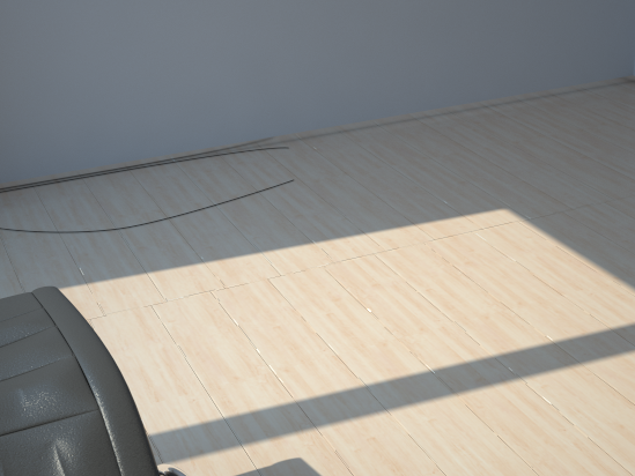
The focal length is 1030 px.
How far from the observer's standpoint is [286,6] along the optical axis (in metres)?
5.66

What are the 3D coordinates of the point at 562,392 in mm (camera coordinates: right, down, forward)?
(839, 527, 3440)

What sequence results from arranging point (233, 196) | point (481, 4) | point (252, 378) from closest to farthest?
1. point (252, 378)
2. point (233, 196)
3. point (481, 4)

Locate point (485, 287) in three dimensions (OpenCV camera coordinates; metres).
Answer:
(0.69, 0.20, 4.18)

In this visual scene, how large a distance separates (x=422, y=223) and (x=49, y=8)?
211 centimetres

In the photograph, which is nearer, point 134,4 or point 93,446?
point 93,446

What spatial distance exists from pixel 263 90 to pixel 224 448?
2937mm

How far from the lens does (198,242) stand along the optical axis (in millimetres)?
4719

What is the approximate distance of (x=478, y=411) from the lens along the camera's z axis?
3.36 metres

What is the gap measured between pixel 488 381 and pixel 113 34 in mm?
2878

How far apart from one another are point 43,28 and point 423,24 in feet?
6.99

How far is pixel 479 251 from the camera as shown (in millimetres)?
4498

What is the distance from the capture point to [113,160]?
5.59m

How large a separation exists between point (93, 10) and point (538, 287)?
2.65 meters

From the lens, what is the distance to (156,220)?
4.97m

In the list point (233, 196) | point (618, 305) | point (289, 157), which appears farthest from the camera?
point (289, 157)

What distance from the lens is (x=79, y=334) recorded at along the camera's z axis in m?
2.50

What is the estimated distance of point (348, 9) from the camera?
19.1ft

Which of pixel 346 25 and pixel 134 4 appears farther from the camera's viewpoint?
pixel 346 25

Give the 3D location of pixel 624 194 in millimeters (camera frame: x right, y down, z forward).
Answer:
(1516, -216, 5022)

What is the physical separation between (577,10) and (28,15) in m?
3.28

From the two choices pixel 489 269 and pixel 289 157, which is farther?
pixel 289 157

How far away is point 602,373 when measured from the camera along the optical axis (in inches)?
139
